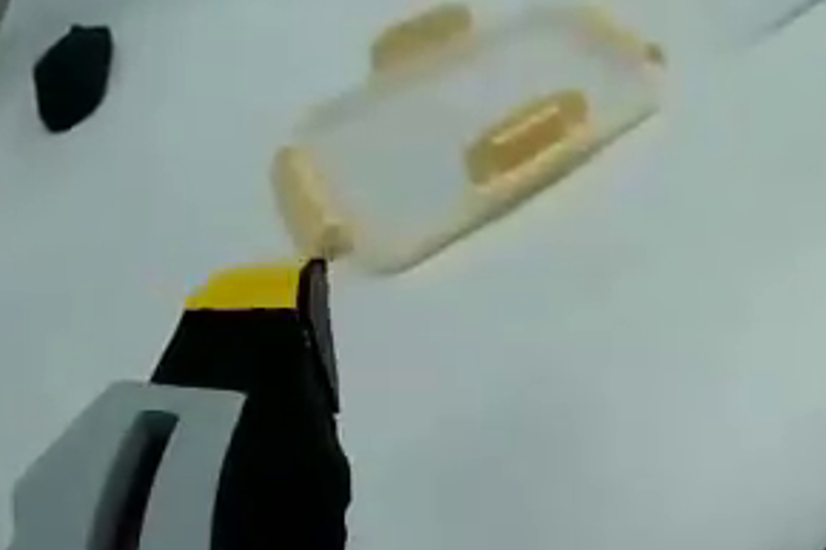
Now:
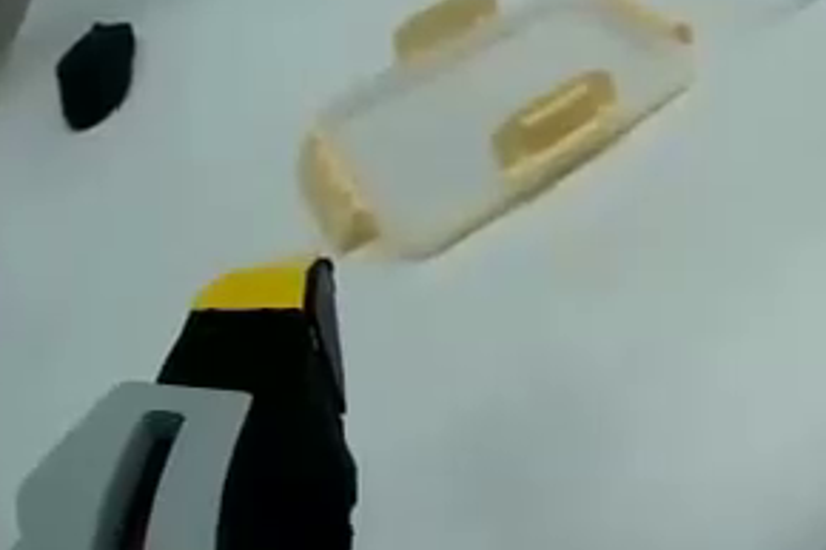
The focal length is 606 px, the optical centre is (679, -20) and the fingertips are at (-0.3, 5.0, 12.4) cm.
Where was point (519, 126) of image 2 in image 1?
[491, 144]
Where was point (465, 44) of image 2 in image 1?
[440, 59]
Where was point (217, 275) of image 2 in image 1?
[212, 273]
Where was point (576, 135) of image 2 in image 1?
[547, 154]
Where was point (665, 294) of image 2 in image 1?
[636, 312]
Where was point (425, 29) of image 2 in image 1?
[401, 44]
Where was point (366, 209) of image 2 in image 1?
[338, 223]
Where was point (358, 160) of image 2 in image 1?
[331, 174]
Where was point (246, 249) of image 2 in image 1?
[227, 255]
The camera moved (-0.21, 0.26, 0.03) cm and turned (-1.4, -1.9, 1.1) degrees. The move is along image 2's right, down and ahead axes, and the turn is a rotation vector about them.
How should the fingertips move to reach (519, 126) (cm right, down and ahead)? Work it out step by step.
Same point in image 1: (491, 144)
Lens distortion: small
Without the rotation = (491, 144) rotated by (1.4, 1.9, -1.1) degrees = (517, 130)
Shift in y = 130 - 126 = 4 px, too small to triangulate
Depth ≈ 22.5 cm
Right of the camera ≈ -6.2 cm
Down from the camera ≈ 5.7 cm
From the fingertips = (right, down, depth) - fingertips = (-6.2, 5.7, 22.5) - (-0.3, 5.0, 12.4) = (-5.9, 0.7, 10.1) cm
Between the fingers? no
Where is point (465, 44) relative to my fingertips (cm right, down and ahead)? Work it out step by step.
Same point in image 1: (440, 59)
Lens distortion: small
Without the rotation = (440, 59) rotated by (1.4, 1.9, -1.1) degrees = (465, 47)
Shift in y = 47 - 44 = 3 px, too small to triangulate
Depth ≈ 31.1 cm
Right of the camera ≈ -11.5 cm
Down from the camera ≈ 3.4 cm
From the fingertips = (right, down, depth) - fingertips = (-11.5, 3.4, 31.1) - (-0.3, 5.0, 12.4) = (-11.2, -1.6, 18.7) cm
Between the fingers? no
